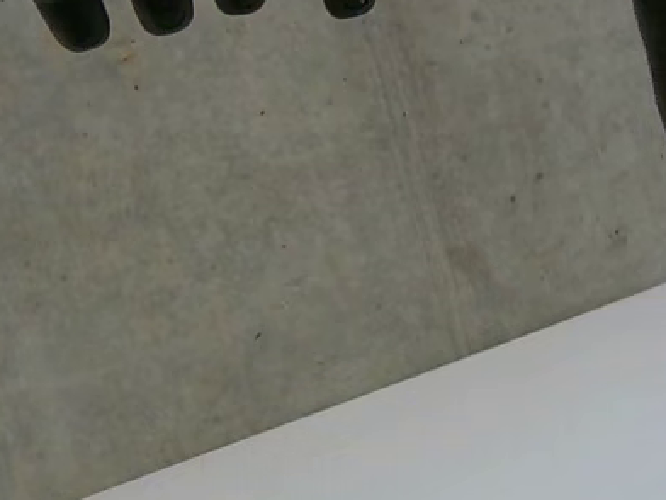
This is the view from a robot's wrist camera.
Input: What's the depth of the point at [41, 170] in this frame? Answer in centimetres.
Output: 64.5
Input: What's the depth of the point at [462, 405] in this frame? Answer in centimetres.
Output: 63.8
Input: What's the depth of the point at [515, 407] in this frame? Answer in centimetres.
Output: 60.5
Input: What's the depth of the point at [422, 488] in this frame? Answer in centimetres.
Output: 53.2
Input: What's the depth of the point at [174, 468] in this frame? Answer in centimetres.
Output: 69.4
